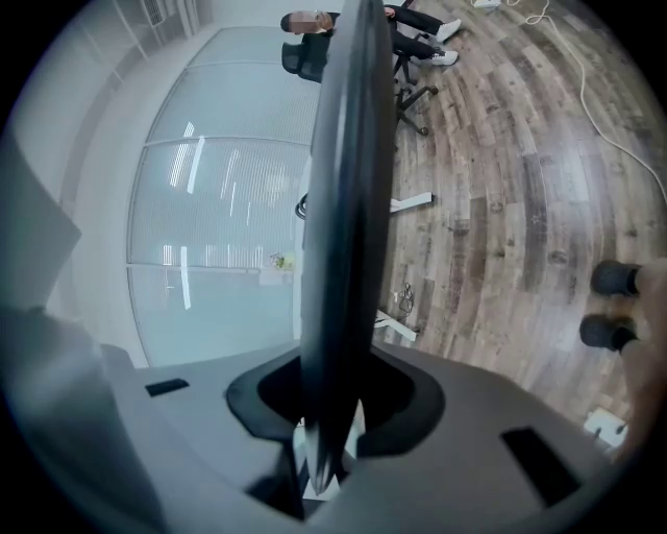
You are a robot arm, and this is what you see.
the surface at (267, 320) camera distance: 108.1 centimeters
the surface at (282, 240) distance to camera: 106.5 centimeters
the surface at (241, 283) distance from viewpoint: 99.1 centimeters
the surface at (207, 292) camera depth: 91.0 centimeters
